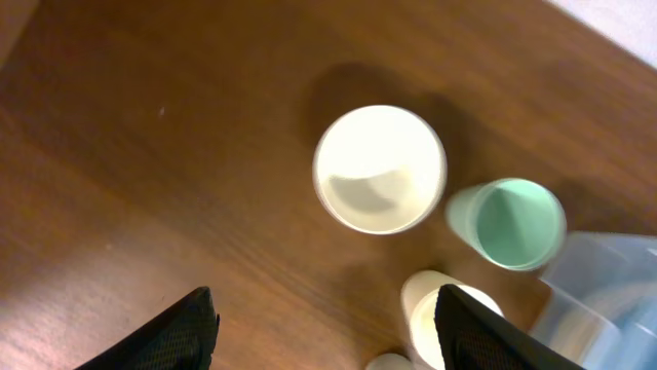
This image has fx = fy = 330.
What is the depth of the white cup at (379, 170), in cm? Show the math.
Physical size ≈ 12.5 cm
Edges: (379, 106), (379, 233)
Size in pixels = 233 - 106 = 127 px
Distance = focal length · physical size / size in pixels = 330 · 12.5 / 127 = 32.5 cm
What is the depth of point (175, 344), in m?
0.071
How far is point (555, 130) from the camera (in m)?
0.364
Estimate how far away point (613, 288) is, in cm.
33.9
